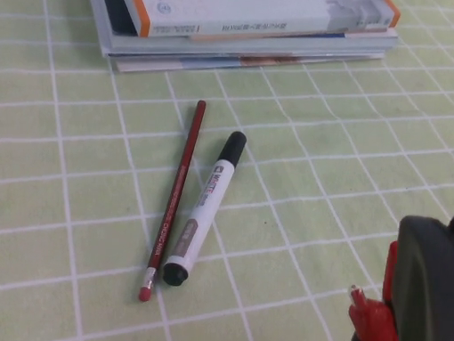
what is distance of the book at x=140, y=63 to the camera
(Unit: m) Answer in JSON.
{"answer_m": 0.48}
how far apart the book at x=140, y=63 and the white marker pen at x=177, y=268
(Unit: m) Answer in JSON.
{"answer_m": 0.21}
